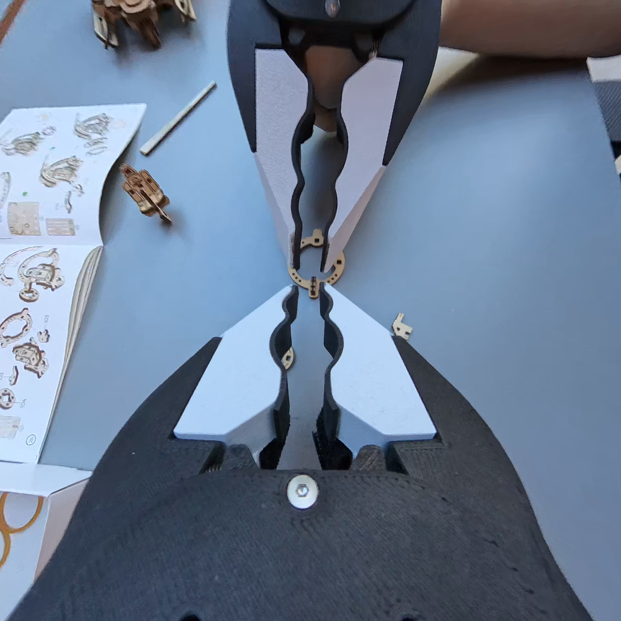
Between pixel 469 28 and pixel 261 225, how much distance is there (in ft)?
0.66

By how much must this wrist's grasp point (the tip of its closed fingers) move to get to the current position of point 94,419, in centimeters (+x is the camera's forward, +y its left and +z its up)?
(1.7, 14.0, -8.6)

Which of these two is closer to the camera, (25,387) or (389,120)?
(389,120)

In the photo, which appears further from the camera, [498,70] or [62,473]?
[498,70]

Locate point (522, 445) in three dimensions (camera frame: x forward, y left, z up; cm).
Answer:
(14.5, -11.8, -7.6)

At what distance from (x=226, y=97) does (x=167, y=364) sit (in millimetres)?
241

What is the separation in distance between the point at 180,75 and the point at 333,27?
21.9 cm

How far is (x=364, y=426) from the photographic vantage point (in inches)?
2.59

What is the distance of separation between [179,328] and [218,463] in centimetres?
14.1

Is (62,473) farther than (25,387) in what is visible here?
No

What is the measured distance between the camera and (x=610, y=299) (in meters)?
0.16

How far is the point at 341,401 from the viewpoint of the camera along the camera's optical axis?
7.2cm

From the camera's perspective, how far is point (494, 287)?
171 mm

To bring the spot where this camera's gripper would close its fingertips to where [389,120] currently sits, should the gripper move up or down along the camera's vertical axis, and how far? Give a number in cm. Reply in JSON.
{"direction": "up", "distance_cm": 7.5}

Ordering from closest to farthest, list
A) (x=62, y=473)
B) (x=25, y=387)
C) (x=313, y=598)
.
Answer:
1. (x=313, y=598)
2. (x=62, y=473)
3. (x=25, y=387)

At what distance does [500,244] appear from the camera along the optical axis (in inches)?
7.02

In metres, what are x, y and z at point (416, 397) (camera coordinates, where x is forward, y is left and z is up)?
(0.073, -0.030, -0.024)

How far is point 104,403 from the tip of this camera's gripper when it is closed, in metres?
0.16

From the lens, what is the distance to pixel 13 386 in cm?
17.8

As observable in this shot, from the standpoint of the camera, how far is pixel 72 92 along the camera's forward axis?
0.26m

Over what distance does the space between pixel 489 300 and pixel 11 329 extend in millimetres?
330

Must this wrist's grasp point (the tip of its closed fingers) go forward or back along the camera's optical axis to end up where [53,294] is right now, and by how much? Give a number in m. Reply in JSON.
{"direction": "forward", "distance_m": 0.033}

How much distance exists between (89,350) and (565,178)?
361 millimetres

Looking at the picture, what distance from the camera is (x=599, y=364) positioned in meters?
0.15

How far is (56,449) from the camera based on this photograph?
16.7 centimetres

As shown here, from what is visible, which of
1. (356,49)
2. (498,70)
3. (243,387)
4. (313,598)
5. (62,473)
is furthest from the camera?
(498,70)

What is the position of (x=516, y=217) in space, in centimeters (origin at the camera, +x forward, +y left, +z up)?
(18.3, -14.4, 6.5)
